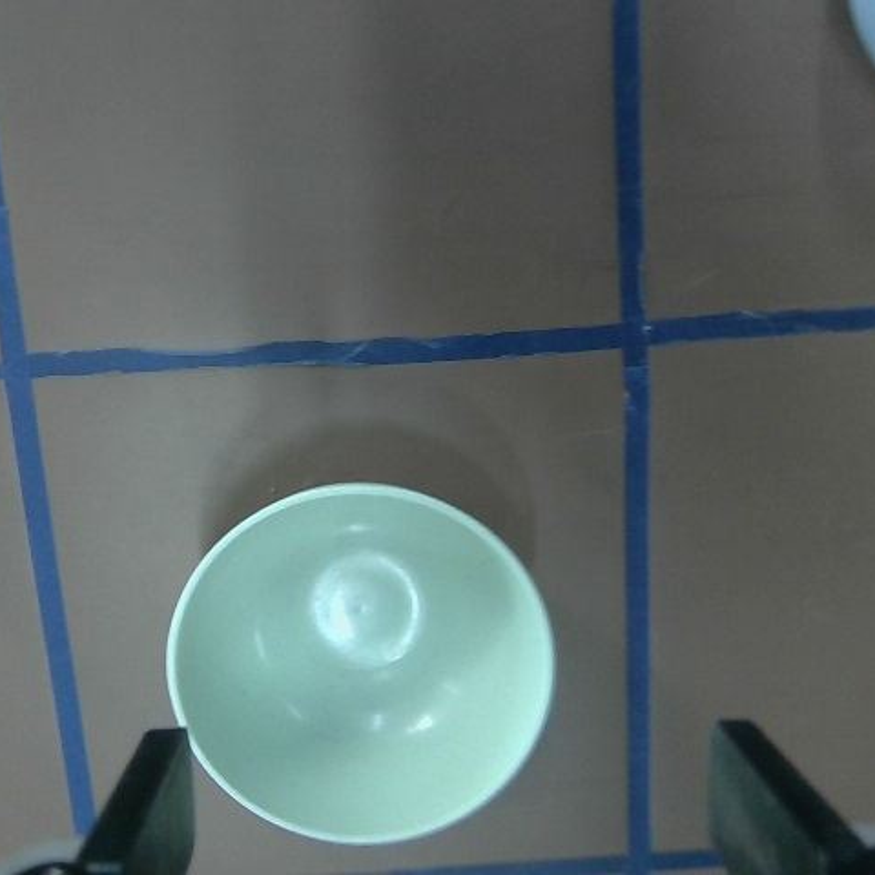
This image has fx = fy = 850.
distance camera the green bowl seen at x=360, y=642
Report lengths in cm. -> 34.0 cm
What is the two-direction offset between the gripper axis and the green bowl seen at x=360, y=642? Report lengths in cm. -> 2.1 cm to the left and 4.4 cm down
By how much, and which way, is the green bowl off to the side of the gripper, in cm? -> 2.1 cm to the left
